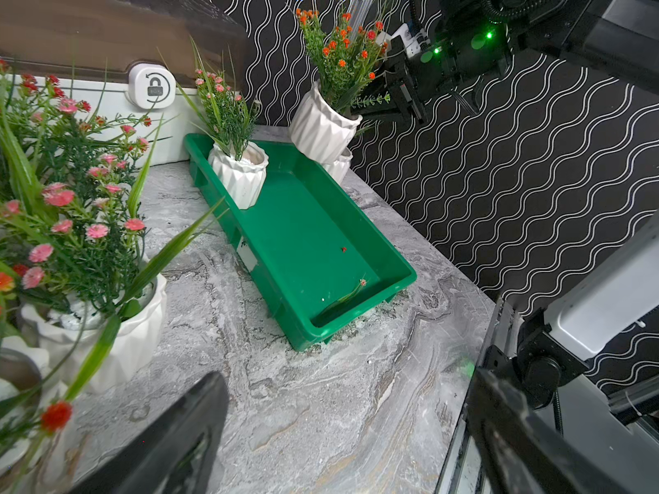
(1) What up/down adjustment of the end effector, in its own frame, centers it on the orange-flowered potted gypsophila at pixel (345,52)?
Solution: 12.3 centimeters up
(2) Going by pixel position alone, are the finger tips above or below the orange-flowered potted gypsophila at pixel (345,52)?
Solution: below
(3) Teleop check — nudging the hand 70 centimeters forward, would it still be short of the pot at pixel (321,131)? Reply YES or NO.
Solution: NO
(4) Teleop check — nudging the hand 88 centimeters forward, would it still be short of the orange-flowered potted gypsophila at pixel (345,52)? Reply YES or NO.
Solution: NO
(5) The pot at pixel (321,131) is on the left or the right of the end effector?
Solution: left
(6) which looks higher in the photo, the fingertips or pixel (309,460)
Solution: the fingertips
